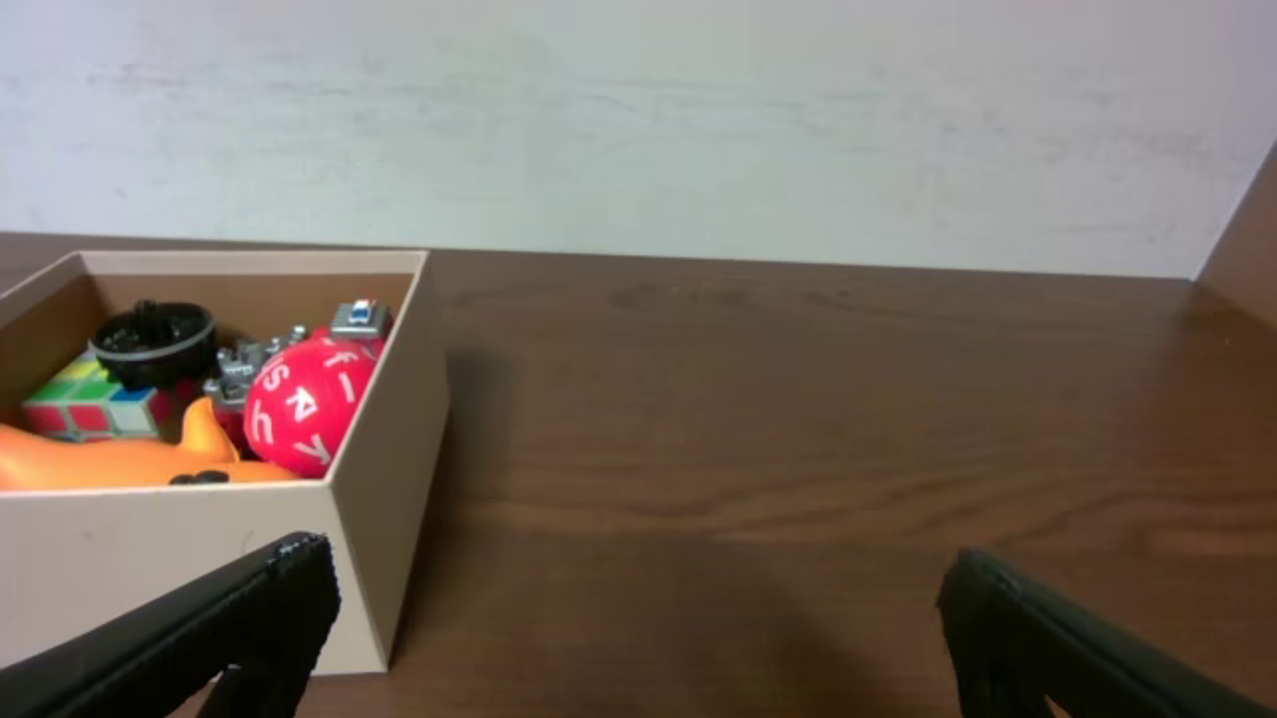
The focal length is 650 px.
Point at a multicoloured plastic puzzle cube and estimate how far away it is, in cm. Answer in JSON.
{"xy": [82, 409], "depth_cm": 30.5}
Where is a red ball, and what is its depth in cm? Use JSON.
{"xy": [308, 387], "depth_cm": 27.3}
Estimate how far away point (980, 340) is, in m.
0.503
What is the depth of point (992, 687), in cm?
8.3
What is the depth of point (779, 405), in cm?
41.7
